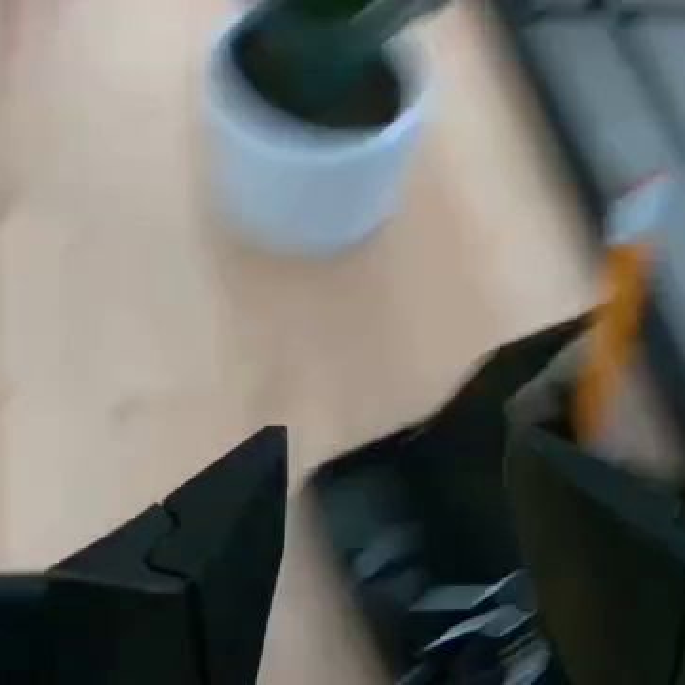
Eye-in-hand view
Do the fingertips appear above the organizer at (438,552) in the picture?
Yes.
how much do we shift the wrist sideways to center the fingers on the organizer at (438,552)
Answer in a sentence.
It comes to 28mm to the right.
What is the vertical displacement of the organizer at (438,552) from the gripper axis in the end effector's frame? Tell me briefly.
Around 99mm down, I think.
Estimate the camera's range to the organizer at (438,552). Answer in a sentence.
It's 232mm away.
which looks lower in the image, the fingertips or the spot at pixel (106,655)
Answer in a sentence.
The spot at pixel (106,655) is lower in the image.
